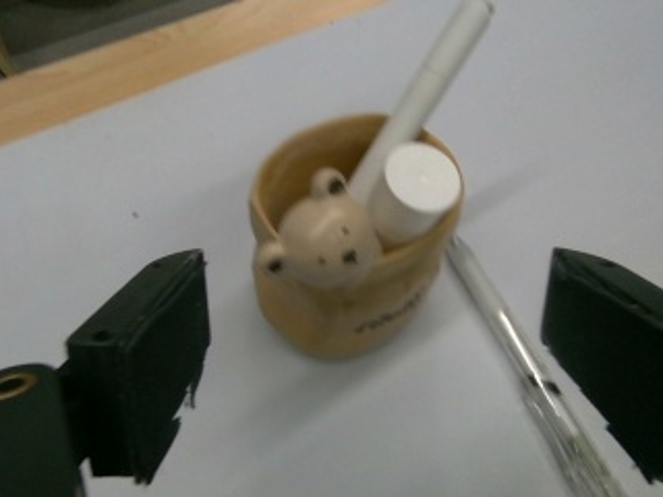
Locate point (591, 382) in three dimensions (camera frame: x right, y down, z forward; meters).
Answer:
(0.047, 0.024, 0.082)

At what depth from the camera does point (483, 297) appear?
219 millimetres

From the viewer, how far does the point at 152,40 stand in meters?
0.362

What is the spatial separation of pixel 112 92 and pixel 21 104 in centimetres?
6.5

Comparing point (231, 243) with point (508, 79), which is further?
point (508, 79)

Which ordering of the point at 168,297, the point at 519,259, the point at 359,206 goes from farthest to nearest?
the point at 519,259, the point at 359,206, the point at 168,297

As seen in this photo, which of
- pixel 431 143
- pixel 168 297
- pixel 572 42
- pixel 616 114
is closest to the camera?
pixel 168 297

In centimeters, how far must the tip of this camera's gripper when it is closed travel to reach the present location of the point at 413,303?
8.0

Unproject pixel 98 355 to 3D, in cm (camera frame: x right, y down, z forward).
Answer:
(-3.3, 1.5, 6.3)

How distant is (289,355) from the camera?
209mm

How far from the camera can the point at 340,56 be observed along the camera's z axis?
1.050 feet

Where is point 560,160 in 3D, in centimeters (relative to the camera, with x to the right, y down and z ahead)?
(13.8, -5.3, 27.2)

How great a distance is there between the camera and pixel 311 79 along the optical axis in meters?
0.307

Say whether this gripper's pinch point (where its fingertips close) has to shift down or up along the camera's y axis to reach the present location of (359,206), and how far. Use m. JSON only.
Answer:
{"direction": "up", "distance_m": 0.020}

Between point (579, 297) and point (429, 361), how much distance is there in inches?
5.24

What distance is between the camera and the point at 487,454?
0.188 metres

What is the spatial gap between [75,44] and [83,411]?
1.597 m

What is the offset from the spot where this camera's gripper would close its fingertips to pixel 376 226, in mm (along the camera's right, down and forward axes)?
(6, -15, 36)

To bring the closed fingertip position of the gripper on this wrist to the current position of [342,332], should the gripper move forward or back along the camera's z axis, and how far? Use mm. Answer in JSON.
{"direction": "forward", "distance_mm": 64}

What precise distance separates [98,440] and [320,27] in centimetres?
33.4

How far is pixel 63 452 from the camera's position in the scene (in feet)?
0.167

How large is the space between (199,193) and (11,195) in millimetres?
109

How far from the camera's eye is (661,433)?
0.068 metres

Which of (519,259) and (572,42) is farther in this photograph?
(572,42)

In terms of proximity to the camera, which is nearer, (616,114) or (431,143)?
(431,143)

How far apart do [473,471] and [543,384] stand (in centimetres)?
4.8

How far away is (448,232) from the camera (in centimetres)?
16.0
